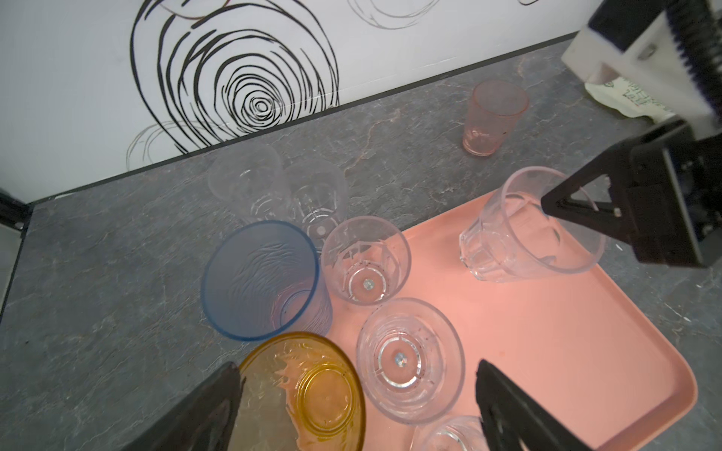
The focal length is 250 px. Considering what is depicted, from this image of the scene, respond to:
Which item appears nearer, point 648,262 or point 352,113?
point 648,262

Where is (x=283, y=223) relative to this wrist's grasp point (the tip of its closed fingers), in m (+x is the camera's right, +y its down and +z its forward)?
(-0.058, -0.055, 0.103)

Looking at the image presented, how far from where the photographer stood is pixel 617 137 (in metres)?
0.41

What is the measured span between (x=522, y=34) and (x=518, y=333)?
0.58m

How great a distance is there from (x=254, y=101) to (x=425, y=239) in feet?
1.23

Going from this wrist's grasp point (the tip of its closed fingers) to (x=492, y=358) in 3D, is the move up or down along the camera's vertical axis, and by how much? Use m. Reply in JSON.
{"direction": "down", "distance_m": 0.080}

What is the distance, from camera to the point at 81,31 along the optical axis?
31.8 centimetres

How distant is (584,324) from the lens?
0.926 feet

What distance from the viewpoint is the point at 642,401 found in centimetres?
24.8

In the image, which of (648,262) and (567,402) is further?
(567,402)

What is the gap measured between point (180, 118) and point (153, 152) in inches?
3.13

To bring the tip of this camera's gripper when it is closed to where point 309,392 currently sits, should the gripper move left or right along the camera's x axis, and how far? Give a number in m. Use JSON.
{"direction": "left", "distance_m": 0.051}

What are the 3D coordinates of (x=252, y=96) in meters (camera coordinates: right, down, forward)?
(-0.187, -0.218, 0.445)

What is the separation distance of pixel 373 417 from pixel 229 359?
6.72 inches

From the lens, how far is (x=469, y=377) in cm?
26.6

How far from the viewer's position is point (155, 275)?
0.34 m

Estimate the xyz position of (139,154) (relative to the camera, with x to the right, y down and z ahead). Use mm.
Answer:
(-386, -122, 443)

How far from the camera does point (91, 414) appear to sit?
26.9 centimetres

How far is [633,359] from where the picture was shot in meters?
0.27

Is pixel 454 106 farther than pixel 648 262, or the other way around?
pixel 454 106

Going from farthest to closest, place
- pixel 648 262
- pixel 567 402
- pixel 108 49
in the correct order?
pixel 108 49 > pixel 567 402 > pixel 648 262

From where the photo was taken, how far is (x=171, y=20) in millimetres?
339

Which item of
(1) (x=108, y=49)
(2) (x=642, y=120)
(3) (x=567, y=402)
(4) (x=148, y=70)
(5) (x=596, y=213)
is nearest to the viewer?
(5) (x=596, y=213)

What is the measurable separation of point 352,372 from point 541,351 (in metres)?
0.24

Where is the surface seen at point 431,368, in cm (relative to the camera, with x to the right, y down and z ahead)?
(7.7, 13.8, 26.8)

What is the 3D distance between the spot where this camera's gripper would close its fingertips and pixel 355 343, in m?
0.20

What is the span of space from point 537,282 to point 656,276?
0.14 meters
